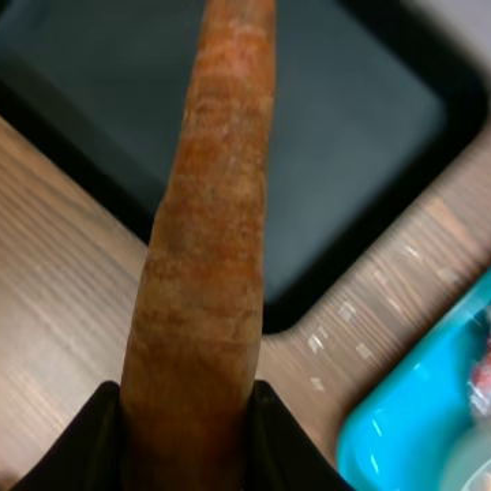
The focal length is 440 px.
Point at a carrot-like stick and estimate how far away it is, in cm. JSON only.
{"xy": [198, 315], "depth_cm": 7.9}
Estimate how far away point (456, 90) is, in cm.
26.1
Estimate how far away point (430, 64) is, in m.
0.260
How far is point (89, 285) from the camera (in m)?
0.300
